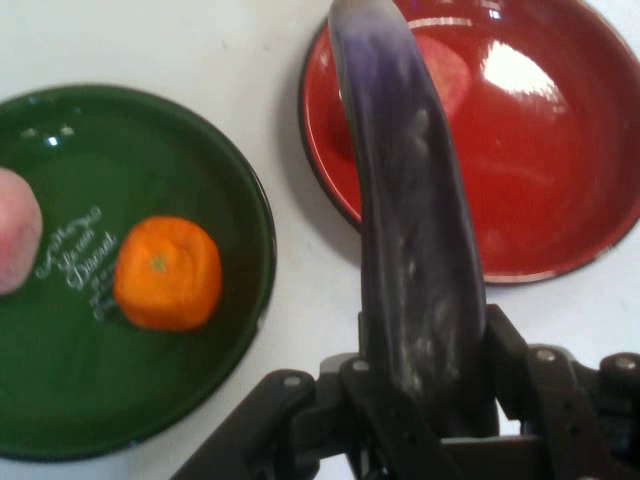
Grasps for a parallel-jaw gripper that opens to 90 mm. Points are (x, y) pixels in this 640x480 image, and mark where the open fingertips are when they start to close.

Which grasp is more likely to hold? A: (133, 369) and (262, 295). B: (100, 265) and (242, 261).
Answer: B

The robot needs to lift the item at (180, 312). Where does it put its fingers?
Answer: [[105, 316], [234, 247]]

